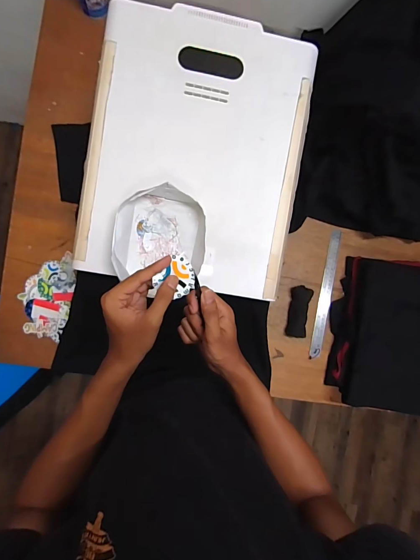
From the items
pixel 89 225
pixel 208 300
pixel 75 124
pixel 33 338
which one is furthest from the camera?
pixel 75 124

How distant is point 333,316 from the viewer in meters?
0.79

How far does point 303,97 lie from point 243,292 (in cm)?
39.3

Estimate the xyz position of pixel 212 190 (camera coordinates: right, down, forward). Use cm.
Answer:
(0.5, -16.6, 59.7)

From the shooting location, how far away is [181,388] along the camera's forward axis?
500mm

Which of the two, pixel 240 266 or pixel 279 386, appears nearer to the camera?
pixel 240 266

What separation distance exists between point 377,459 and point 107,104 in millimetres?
1977

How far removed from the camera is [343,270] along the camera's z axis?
0.79m

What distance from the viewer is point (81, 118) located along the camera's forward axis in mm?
766

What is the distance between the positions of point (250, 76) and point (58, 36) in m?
0.48

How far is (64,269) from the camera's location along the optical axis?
27.64 inches

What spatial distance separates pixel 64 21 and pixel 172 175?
1.697 ft

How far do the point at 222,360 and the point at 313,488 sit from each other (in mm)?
215

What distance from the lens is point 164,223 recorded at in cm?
57.9

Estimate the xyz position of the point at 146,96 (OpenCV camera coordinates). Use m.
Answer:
(-0.119, -0.336, 0.597)

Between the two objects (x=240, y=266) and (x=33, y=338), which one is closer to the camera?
(x=240, y=266)

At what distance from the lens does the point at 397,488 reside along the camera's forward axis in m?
1.59

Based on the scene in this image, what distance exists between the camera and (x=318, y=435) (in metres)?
1.55

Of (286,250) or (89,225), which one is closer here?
(89,225)

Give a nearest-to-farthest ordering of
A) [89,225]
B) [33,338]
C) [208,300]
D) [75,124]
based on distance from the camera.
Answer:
[208,300]
[89,225]
[33,338]
[75,124]

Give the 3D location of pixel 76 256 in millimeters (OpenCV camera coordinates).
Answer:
(-252, -42, 569)

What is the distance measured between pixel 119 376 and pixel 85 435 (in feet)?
0.28

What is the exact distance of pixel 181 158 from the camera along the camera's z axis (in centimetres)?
59.7
